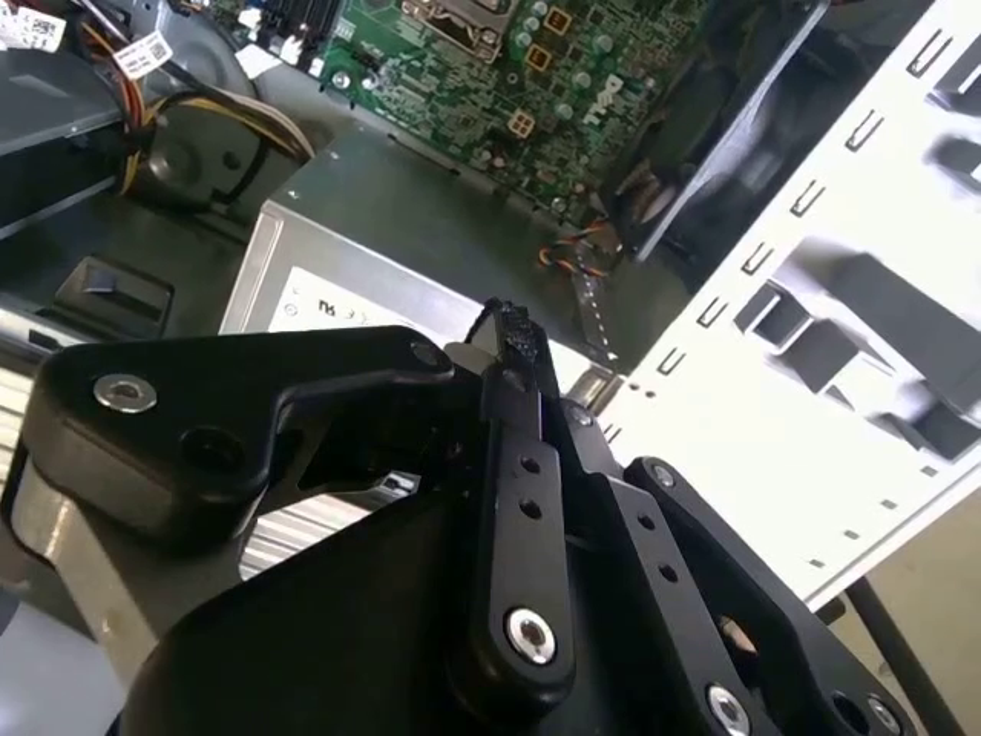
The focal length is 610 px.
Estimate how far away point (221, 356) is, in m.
0.084
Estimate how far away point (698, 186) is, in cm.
19.6
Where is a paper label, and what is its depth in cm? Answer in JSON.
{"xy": [150, 52], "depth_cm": 28.4}
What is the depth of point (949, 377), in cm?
27.8
